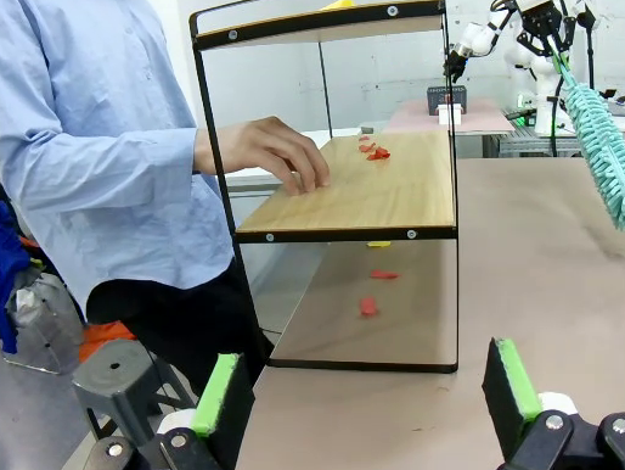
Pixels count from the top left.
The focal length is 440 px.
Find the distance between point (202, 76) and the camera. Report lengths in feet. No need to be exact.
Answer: From where the picture was taken, point (202, 76) is about 1ft away.
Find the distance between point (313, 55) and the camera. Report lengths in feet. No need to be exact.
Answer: From where the picture was taken, point (313, 55) is about 11ft away.
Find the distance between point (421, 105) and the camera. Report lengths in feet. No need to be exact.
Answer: From where the picture was taken, point (421, 105) is about 8ft away.
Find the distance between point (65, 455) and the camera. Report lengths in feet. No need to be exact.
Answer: From where the picture was taken, point (65, 455) is about 4ft away.
